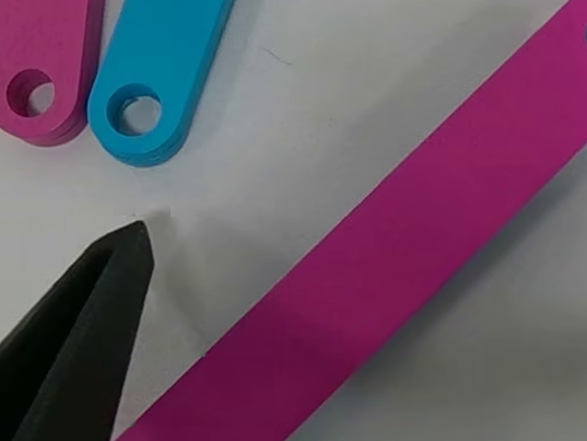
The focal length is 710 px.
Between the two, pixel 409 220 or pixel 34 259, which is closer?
pixel 409 220

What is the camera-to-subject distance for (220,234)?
0.446 ft

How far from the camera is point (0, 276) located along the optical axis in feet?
0.459

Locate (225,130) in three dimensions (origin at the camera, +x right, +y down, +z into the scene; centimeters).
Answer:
(-1.3, -1.7, 13.9)

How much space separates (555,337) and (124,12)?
0.326ft

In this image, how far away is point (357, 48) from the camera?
0.457ft

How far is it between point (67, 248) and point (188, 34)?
4.6 centimetres

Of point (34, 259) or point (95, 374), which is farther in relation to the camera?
point (34, 259)

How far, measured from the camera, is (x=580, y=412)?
0.401 ft

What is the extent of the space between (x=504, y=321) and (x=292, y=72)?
2.44 inches

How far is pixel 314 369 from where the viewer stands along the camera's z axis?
0.116 metres

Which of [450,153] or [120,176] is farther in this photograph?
[120,176]

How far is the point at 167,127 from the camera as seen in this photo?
0.133 m

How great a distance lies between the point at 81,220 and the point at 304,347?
5.2cm

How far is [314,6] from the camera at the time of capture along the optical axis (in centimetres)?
14.2

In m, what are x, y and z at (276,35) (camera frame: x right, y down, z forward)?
(-0.003, -0.036, 0.142)

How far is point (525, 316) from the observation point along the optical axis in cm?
12.6

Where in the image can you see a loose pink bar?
[388, 271]
